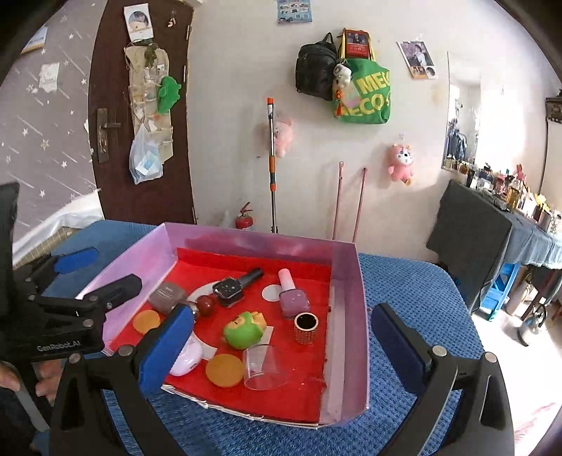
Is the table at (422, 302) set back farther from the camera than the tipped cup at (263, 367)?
Yes

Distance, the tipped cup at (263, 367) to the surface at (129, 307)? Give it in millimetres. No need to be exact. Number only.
224

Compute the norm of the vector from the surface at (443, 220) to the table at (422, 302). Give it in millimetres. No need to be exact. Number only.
1264

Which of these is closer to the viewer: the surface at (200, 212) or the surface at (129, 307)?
surface at (129, 307)

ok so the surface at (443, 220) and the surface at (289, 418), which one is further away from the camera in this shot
surface at (443, 220)

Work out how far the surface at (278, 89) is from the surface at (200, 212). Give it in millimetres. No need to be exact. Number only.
1076

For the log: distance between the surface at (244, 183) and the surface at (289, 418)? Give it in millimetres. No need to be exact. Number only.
1415

